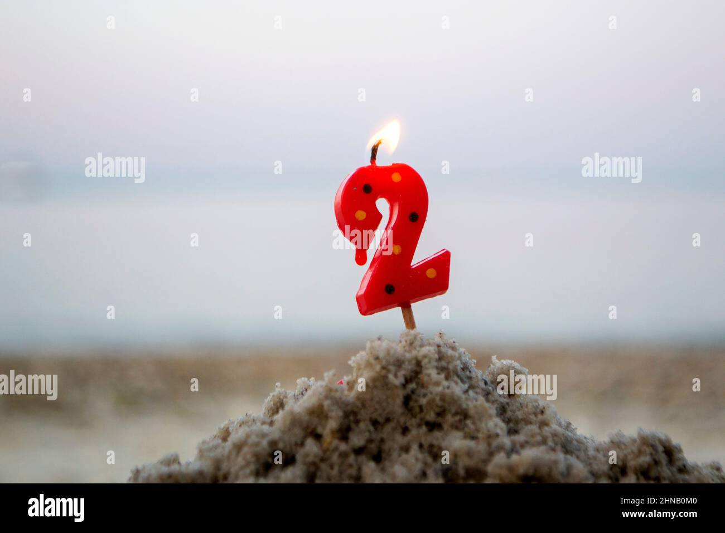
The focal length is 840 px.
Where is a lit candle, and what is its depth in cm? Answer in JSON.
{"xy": [396, 236], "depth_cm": 23.7}
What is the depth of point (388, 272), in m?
0.24
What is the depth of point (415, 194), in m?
0.24
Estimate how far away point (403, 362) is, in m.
0.21
